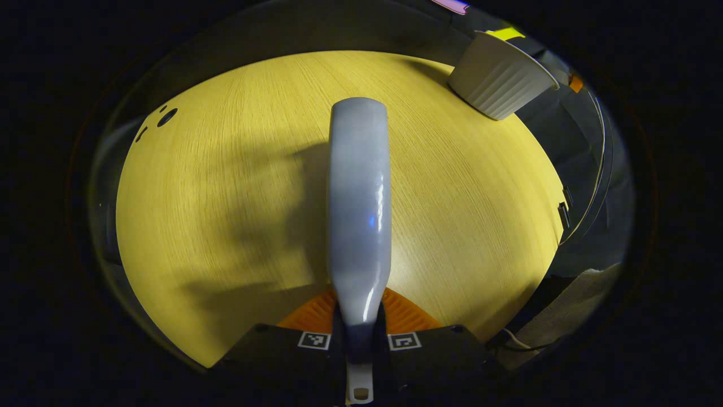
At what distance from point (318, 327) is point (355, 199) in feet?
0.267

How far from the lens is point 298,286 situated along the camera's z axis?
0.125 m

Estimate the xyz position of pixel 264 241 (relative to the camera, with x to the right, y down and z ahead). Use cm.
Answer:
(-7.7, 3.2, 12.8)

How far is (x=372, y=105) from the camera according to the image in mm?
101

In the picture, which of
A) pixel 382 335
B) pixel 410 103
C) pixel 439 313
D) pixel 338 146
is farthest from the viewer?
pixel 410 103

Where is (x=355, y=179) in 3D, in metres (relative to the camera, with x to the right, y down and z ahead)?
(-0.003, -0.016, 0.094)

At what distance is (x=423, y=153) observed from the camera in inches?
7.16

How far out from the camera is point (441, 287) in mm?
146

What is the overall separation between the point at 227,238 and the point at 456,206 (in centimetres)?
22.3

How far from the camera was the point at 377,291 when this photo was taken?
9.0 cm

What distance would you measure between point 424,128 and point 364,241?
183mm

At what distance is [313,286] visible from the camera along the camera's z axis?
12.7 centimetres

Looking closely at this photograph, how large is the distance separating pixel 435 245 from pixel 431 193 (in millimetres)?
58

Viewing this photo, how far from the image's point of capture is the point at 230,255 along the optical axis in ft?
0.389

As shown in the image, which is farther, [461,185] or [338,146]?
[461,185]

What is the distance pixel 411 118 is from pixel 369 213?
17.4 cm

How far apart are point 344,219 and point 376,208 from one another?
1.8cm

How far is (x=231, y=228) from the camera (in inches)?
4.91

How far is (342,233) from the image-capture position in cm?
9.2

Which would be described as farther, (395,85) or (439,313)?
(395,85)

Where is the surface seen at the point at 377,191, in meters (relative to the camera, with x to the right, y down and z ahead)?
(0.009, -0.009, 0.094)

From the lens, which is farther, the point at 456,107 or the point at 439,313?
the point at 456,107

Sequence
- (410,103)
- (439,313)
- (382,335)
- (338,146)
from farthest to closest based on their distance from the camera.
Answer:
1. (410,103)
2. (439,313)
3. (338,146)
4. (382,335)
